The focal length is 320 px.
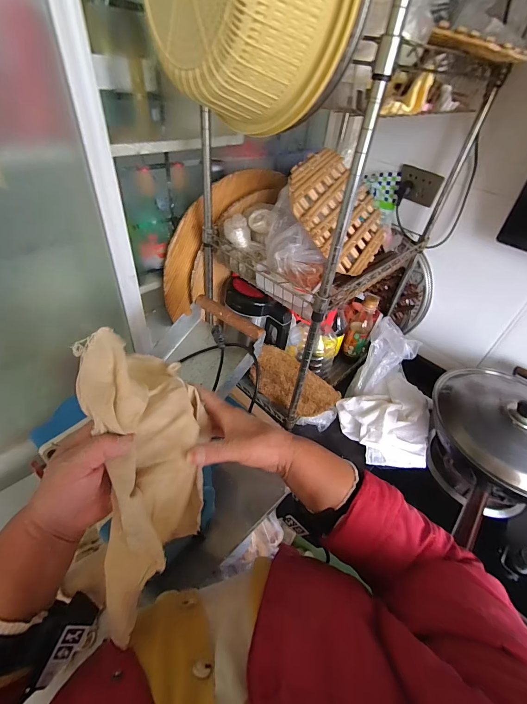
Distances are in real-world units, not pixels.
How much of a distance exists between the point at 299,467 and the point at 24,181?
57.7 centimetres

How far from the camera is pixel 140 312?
73.4 cm

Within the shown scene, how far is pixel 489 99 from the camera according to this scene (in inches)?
25.06

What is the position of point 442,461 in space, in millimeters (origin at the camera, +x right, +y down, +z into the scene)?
(448, 274, 789)

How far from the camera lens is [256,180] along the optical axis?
0.790 metres

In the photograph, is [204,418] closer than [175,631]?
No

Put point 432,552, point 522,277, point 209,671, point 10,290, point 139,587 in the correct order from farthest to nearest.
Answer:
point 522,277 → point 10,290 → point 432,552 → point 139,587 → point 209,671

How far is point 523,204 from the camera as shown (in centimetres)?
99.6

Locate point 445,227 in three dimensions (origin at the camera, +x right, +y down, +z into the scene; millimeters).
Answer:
(486, -331, 843)

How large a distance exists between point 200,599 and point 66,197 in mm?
619

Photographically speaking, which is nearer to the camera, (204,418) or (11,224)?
(204,418)

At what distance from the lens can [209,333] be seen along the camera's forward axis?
25.40 inches

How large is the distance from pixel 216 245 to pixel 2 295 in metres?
0.414

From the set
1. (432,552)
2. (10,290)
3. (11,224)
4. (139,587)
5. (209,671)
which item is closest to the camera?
(209,671)

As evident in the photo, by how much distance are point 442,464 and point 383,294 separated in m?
0.530

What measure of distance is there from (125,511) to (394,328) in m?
0.808

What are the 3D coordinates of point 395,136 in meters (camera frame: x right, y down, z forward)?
(0.369, -0.600, 0.879)

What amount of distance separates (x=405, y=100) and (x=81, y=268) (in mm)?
606

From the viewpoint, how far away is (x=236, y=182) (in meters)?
0.763

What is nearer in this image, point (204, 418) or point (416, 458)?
point (204, 418)

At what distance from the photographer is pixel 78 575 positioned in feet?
1.052

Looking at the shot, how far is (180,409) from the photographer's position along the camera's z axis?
0.334m

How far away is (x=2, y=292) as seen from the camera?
0.541m
